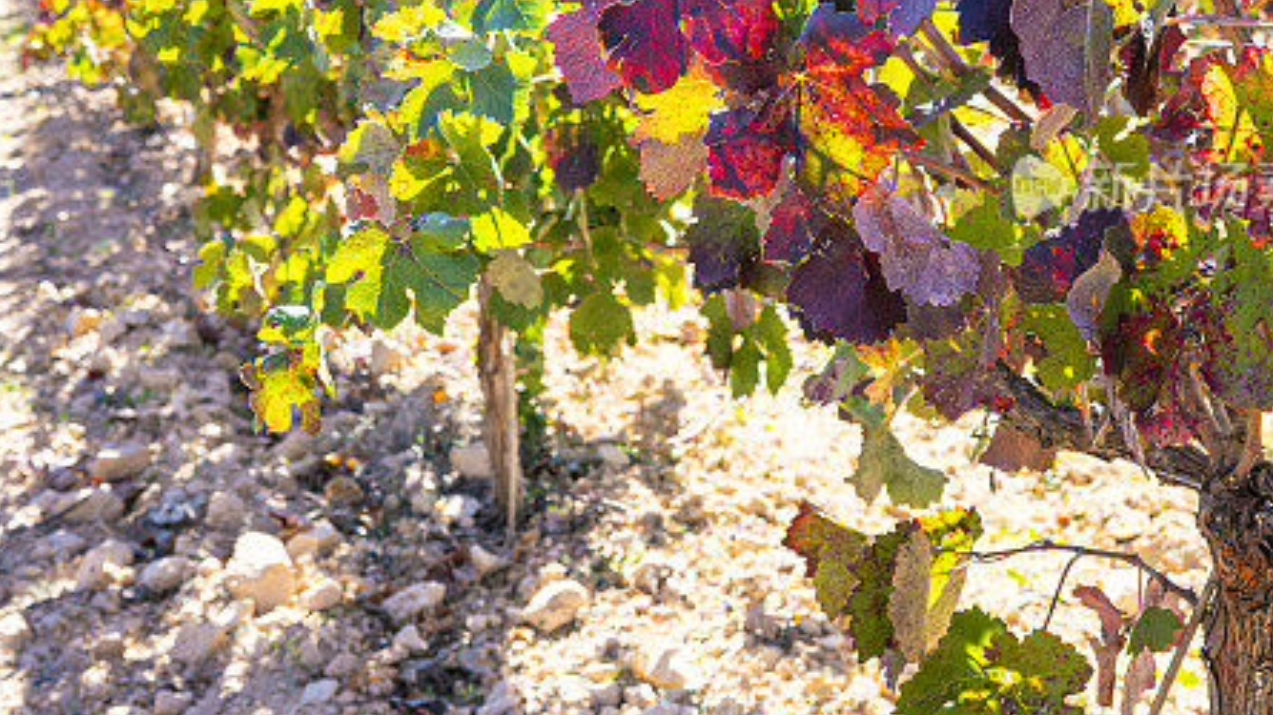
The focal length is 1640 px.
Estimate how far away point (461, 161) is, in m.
1.493
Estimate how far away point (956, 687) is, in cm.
124.3
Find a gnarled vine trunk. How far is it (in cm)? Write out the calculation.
Pixel: (499, 410)
Opposite edges: (482, 284), (513, 533)
Span in the image = sqrt((513 - 482)^2 + (533 - 284)^2) = 251 px
Real span: about 39.5 cm
Distance from the camera = focal length * real span / span in the image = 1640 * 39.5 / 251 = 258.1 cm
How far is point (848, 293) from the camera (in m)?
0.922
